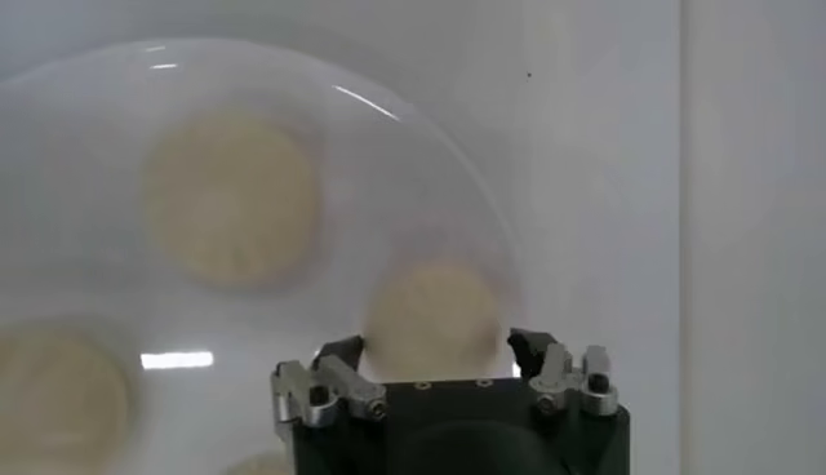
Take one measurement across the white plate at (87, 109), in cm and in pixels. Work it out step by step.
Real span ≈ 21.2 cm
Edge pixels: (40, 318), (418, 113)
Span in pixels = √((418 - 40)² + (318 - 113)²) = 430 px
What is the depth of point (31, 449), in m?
0.18
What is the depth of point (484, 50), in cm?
29.3
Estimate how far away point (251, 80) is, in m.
0.22
